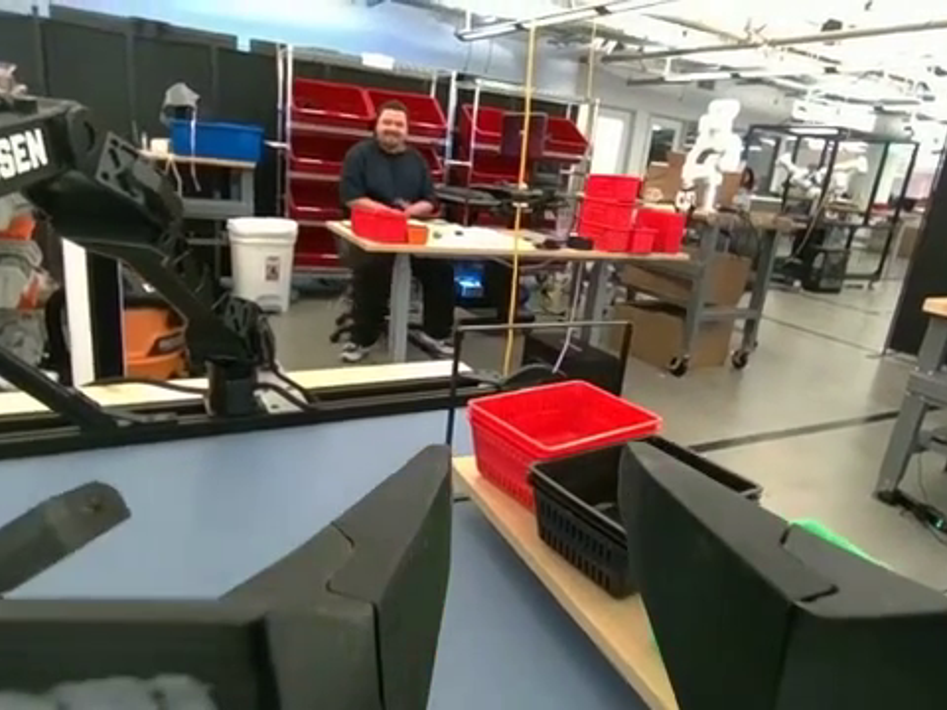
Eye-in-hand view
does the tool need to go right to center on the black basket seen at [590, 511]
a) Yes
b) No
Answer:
a
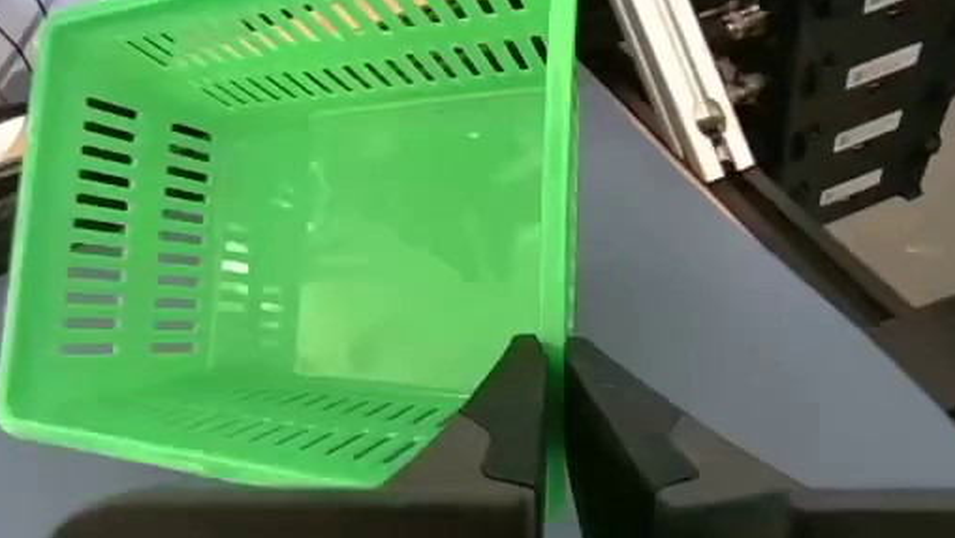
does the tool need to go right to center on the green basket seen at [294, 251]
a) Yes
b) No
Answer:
b
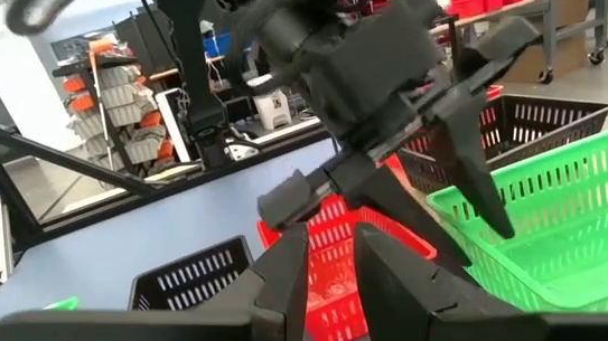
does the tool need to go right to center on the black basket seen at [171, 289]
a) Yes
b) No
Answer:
b
